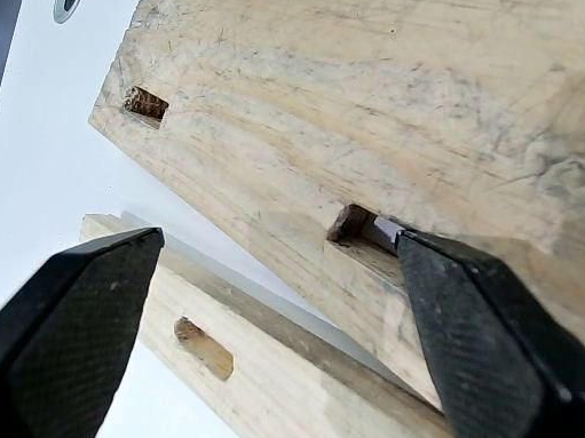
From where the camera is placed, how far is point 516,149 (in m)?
0.089

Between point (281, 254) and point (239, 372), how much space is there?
1.72 inches

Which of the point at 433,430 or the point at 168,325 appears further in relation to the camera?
the point at 168,325

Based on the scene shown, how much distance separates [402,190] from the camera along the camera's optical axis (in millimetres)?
102

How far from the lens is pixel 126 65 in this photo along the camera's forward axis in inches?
7.41

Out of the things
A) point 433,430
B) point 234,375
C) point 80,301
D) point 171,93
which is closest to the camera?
point 80,301

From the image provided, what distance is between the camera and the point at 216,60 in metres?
0.151

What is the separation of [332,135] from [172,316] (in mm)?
96

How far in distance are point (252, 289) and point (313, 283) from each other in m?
0.039

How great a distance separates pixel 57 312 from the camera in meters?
0.058

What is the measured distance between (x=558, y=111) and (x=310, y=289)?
8.1cm

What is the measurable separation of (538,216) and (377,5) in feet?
0.268

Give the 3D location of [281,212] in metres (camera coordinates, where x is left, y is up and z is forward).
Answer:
(0.004, 0.002, 0.122)

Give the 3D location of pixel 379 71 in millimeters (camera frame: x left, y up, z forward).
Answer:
(-27, 47, 111)

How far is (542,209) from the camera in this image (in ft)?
0.279

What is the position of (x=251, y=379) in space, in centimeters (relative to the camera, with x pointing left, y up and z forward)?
(1.4, -5.5, 11.7)

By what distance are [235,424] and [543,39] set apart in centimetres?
14.5

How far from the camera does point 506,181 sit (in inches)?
3.51

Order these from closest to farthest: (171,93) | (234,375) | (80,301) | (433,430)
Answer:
1. (80,301)
2. (433,430)
3. (234,375)
4. (171,93)

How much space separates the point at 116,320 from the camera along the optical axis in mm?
77

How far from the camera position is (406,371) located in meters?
0.090

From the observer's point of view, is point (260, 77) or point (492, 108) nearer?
point (492, 108)
